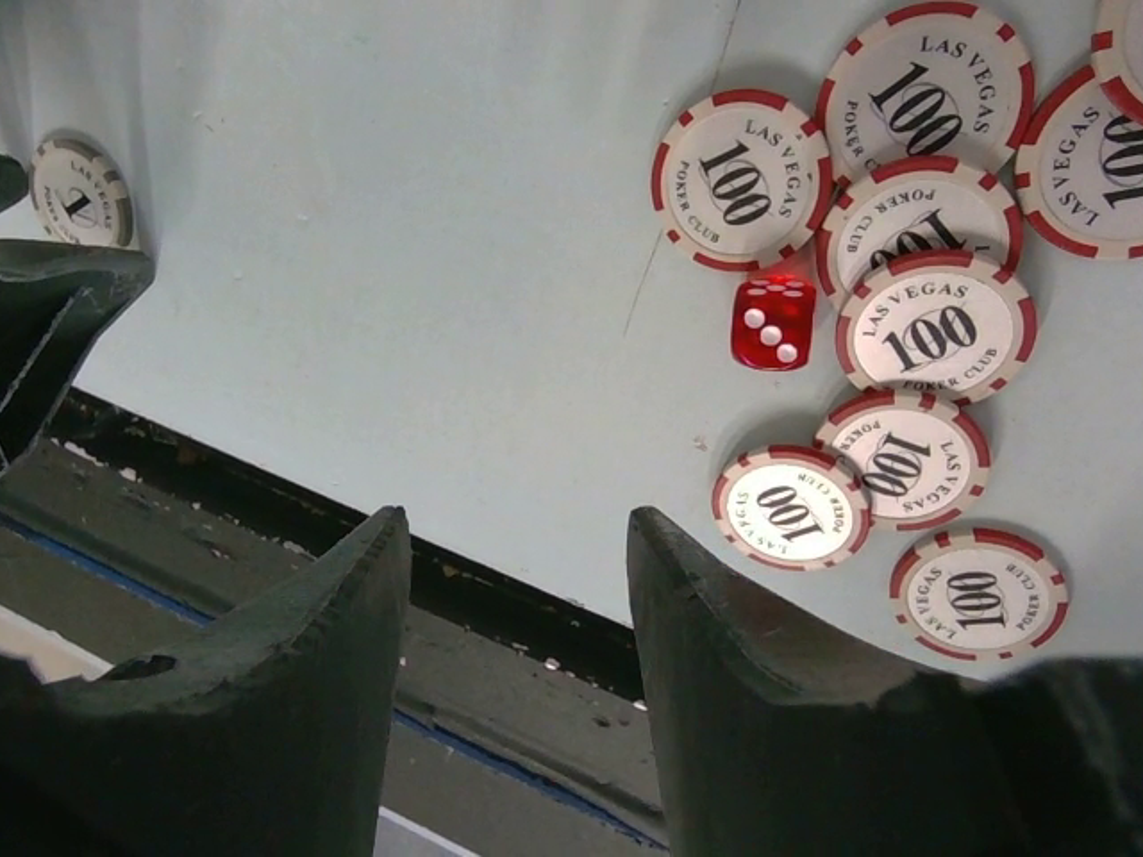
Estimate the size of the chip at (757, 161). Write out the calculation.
Real size ~ 3.8 cm
Edge pixels: (689, 253), (797, 108)
Size in the image = sqrt((797 - 689)**2 + (253 - 108)**2) = 181 px
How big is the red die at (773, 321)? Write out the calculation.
Real size ~ 2.3 cm
Edge pixels: (768, 370), (778, 274)
Size in the image = sqrt((778 - 768)**2 + (370 - 274)**2) = 97 px
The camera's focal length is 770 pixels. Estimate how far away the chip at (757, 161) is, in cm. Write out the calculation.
Depth = focal length * real size / size in the image = 770 * 3.8 / 181 = 16.2 cm
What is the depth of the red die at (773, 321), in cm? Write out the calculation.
Depth = focal length * real size / size in the image = 770 * 2.3 / 97 = 18.3 cm
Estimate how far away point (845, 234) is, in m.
0.168
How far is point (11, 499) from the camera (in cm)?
33.6
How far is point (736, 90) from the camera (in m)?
0.164
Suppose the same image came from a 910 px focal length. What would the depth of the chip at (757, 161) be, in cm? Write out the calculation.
Depth = focal length * real size / size in the image = 910 * 3.8 / 181 = 19.1 cm
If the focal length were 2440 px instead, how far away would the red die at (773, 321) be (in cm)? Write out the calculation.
Depth = focal length * real size / size in the image = 2440 * 2.3 / 97 = 57.9 cm
